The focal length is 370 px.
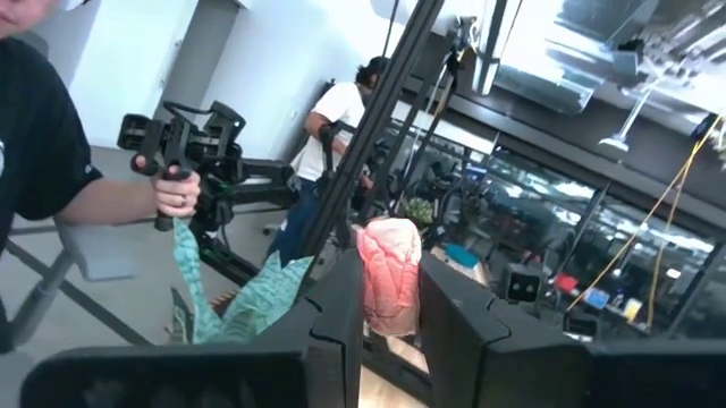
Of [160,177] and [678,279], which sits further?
[678,279]

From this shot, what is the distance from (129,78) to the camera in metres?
3.44

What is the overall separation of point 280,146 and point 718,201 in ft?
15.19

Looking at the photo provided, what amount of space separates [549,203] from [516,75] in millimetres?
1427

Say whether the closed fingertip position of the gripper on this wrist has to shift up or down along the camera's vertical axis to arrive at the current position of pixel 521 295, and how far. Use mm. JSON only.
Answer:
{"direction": "down", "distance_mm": 112}

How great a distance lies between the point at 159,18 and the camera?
3.48m

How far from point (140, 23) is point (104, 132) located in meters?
1.05

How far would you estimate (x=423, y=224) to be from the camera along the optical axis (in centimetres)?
225.8

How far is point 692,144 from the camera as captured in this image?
3716 millimetres

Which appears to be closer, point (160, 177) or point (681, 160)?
point (160, 177)

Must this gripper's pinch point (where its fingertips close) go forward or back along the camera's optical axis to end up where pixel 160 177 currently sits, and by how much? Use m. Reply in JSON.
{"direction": "forward", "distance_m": 0.499}

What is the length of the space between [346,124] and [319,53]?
8.687 ft

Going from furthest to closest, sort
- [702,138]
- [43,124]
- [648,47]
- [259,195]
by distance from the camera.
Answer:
1. [702,138]
2. [648,47]
3. [259,195]
4. [43,124]

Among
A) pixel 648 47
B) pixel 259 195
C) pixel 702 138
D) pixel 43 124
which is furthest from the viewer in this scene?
pixel 702 138

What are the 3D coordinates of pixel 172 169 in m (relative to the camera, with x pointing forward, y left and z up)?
(0.606, 0.309, 0.053)

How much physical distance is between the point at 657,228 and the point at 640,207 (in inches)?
10.41

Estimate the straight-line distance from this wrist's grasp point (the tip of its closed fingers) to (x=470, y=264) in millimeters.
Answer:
2173

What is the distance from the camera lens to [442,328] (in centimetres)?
8.3

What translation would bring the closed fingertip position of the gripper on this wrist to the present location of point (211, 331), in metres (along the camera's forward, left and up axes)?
(0.183, 0.129, -0.085)

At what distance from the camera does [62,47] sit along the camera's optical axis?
3.09m

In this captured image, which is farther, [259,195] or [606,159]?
[606,159]

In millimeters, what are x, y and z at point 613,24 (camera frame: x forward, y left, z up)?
(2792, -1924, 1352)

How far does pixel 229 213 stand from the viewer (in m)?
0.79

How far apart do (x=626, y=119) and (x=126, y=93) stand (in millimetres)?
5007

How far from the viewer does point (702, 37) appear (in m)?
2.61

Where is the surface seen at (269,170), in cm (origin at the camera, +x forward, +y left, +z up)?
(84.2, 20.8, 7.1)

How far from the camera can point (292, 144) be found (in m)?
4.37
